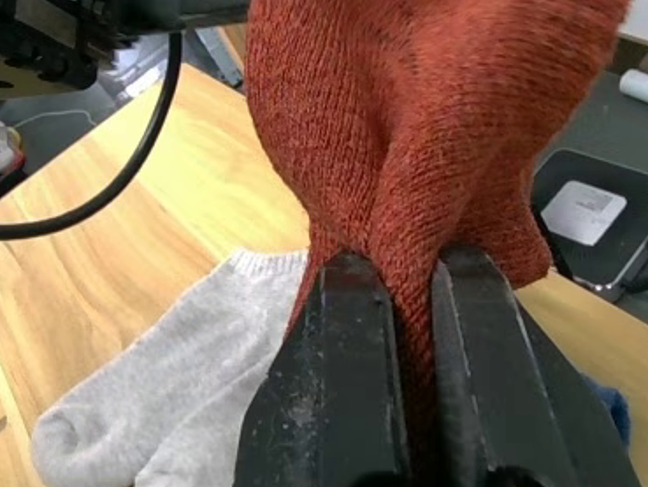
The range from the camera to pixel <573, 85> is 3.3 inches.
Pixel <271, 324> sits 13.9 inches from the camera.
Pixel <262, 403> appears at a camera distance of 2.7 inches.
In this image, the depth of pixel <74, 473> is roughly 13.9 inches.
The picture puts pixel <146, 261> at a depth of 17.7 inches.
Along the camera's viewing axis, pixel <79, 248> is 19.3 inches out.
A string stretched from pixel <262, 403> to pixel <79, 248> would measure 17.8 inches.
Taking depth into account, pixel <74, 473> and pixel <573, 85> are 13.3 inches apart.
